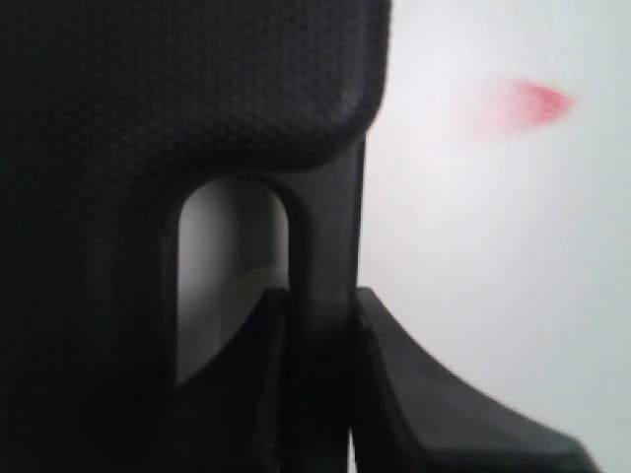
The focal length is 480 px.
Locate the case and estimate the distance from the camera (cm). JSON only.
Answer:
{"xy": [188, 99], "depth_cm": 7.6}

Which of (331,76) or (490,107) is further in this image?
(490,107)

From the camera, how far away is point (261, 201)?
12.8cm

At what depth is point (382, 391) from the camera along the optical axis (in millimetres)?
73

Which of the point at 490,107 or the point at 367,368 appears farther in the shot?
the point at 490,107

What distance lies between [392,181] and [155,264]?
7.2 centimetres

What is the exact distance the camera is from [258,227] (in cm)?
12.9

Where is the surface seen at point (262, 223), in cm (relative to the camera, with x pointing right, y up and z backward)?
(-1.4, -0.2, -12.9)

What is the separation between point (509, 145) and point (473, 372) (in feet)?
0.228

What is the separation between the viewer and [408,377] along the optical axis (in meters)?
0.078

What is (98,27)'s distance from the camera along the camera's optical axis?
0.241 ft

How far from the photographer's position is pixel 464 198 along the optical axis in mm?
141

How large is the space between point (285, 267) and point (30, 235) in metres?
0.067

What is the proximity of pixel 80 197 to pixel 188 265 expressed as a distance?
0.052 meters

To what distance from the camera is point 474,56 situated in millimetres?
135

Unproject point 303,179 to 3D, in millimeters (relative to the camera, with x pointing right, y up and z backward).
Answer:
(-2, 7, -92)

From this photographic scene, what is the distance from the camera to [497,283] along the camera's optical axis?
147mm
